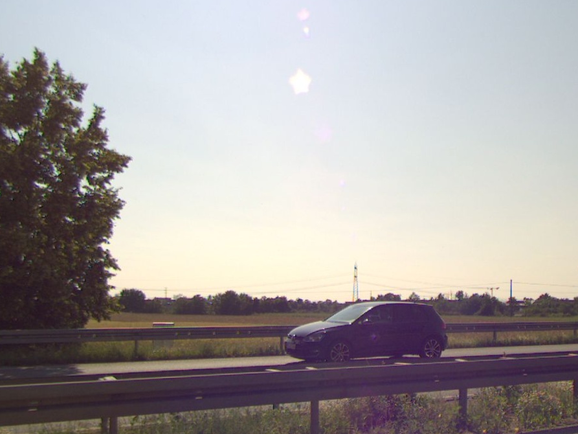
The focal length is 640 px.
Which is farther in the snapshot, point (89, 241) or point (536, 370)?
point (89, 241)

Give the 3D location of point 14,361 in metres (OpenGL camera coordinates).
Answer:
(-5.78, -2.99, -14.11)

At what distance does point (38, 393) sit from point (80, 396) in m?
0.32

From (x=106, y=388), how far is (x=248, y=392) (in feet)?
4.11

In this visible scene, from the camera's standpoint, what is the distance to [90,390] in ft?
17.9

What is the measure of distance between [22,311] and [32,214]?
7.96 feet

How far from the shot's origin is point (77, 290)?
18.5 metres

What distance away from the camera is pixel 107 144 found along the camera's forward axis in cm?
1981

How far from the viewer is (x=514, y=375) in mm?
7242

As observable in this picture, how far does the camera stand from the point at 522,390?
27.2 feet

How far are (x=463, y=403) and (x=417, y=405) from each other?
0.60 m

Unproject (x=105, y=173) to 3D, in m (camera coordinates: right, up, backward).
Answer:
(-5.63, 1.23, -20.95)

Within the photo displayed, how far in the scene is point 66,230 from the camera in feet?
58.3

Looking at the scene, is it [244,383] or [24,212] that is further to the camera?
[24,212]

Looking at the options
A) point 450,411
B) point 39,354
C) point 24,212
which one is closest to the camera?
point 450,411

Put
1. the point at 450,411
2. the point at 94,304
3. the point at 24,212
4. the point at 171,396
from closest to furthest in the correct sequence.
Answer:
the point at 171,396
the point at 450,411
the point at 24,212
the point at 94,304

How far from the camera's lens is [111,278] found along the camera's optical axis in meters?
20.7

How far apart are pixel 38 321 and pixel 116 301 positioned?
3.73 meters

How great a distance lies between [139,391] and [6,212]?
13360 millimetres

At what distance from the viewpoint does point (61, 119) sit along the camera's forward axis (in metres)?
20.4

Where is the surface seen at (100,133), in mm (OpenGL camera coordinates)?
(-5700, 2414, -20842)

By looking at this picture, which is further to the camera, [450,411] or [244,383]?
[450,411]

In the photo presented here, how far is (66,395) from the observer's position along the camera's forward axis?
210 inches
